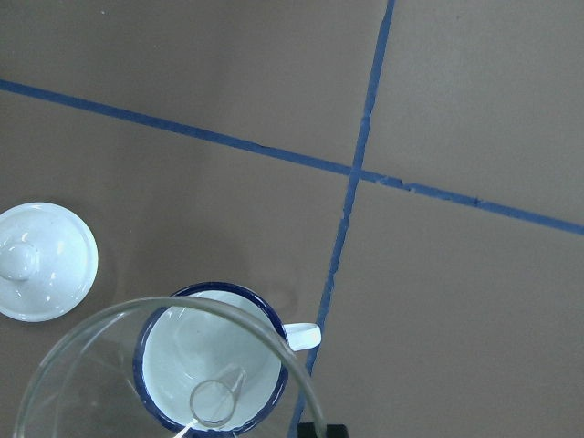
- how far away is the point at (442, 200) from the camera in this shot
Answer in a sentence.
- The distance from the camera to the point at (442, 200) is 426 mm.
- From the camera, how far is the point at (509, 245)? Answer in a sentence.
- The depth of the point at (509, 245) is 427 mm.
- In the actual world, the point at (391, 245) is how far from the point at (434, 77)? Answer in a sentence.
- The segment joining the point at (391, 245) and the point at (434, 77) has a length of 180 mm.
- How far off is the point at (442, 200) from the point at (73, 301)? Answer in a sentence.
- Between the point at (73, 301) and the point at (442, 200), the distance is 366 mm.
